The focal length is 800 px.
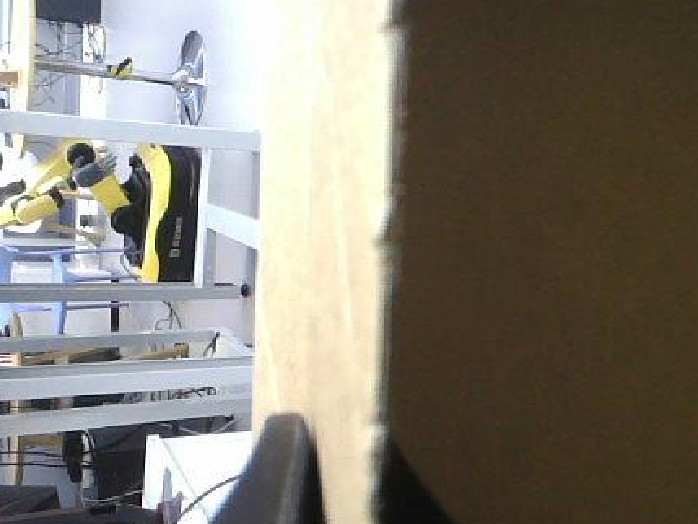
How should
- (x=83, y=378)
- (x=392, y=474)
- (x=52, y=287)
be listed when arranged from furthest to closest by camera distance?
(x=52, y=287) > (x=83, y=378) > (x=392, y=474)

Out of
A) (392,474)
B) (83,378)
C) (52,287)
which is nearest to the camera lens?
(392,474)

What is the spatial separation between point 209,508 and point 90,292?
163.8 cm

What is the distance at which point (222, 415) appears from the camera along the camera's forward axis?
2.48 meters

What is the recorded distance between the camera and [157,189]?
11.544 ft

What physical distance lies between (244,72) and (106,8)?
8.362 feet

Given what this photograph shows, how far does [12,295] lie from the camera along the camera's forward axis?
9.133 feet

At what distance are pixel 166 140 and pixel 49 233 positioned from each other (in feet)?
9.33

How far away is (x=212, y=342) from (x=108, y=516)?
1.54 m

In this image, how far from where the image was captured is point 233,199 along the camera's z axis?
125.81 inches

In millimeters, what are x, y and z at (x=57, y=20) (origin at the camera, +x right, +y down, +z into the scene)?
(-1912, -1589, 5249)

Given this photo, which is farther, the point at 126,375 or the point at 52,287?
the point at 52,287

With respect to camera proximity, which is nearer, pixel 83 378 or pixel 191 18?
pixel 83 378

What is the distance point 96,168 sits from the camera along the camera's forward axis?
342.1 cm

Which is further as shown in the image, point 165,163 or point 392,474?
point 165,163

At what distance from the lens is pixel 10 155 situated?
136.81 inches

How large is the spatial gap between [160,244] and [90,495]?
1.41 metres

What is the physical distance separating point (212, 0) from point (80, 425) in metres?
1.97

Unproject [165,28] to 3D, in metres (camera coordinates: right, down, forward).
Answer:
(-0.906, -1.152, 3.946)

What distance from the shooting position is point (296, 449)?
0.10 metres

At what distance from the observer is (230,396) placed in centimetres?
237.0

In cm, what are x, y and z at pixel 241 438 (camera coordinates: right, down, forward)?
(-25.9, 42.7, 193.5)

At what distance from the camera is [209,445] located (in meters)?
1.86
